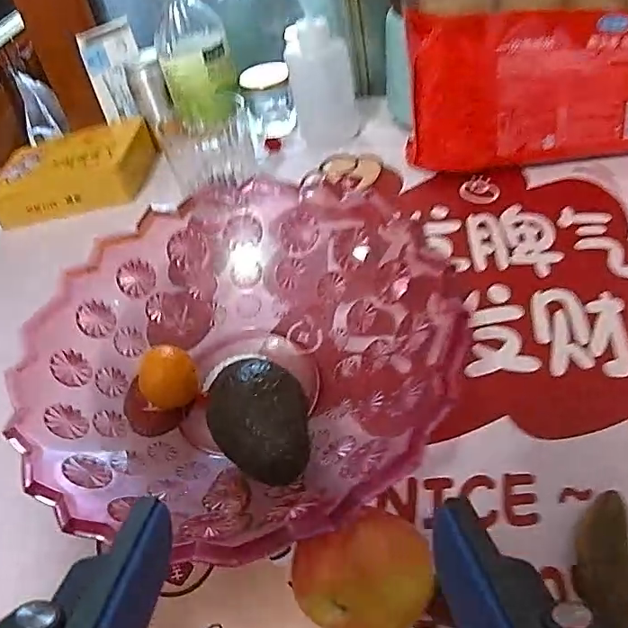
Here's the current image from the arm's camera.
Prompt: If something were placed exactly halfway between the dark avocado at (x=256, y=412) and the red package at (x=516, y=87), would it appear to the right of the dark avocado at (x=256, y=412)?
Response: Yes

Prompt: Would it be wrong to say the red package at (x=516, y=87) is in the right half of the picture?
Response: No

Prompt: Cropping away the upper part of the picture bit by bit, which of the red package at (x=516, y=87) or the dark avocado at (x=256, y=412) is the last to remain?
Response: The dark avocado

